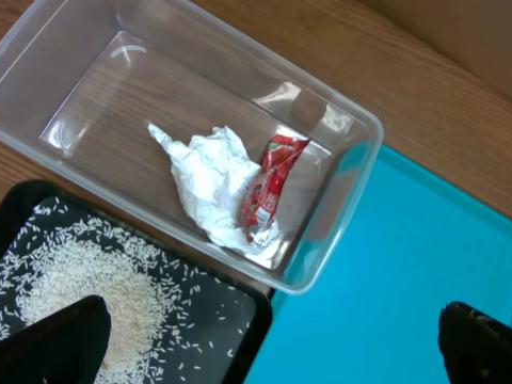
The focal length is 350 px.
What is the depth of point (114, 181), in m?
0.366
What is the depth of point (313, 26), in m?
0.446
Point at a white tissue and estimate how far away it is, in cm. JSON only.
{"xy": [214, 171], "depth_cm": 34.6}
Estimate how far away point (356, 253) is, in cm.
40.7
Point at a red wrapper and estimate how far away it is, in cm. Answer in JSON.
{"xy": [286, 147], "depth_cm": 39.2}
